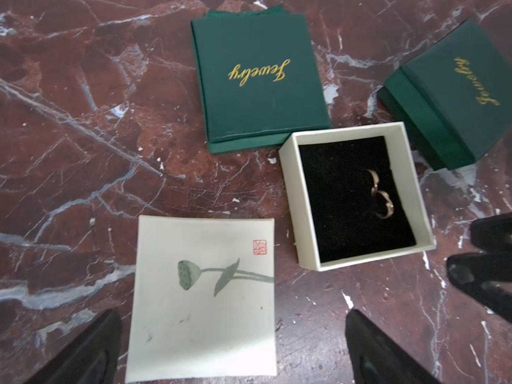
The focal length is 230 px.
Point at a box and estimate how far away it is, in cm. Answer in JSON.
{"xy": [388, 133], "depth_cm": 17.5}
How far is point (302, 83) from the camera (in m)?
0.161
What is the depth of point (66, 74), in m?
0.180
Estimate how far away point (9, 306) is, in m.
0.148
